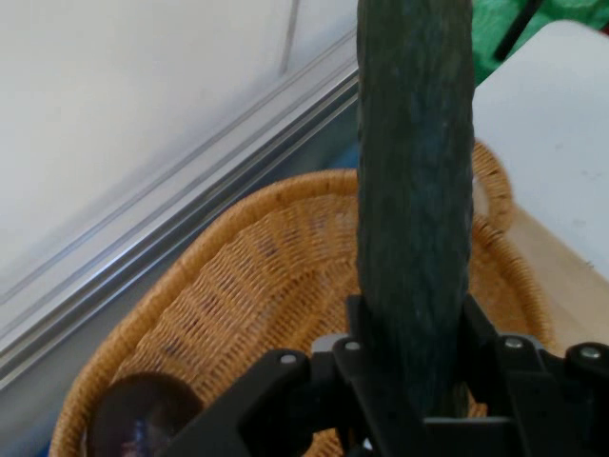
Q: dist the surface at [284, 282] to the surface at [197, 425]?
A: 0.386 metres
Q: The surface at [197, 425]: less than 0.2 metres from camera? (Y/N)
A: Y
Q: How far back from the lens is the surface at [284, 282]?
A: 0.495 metres
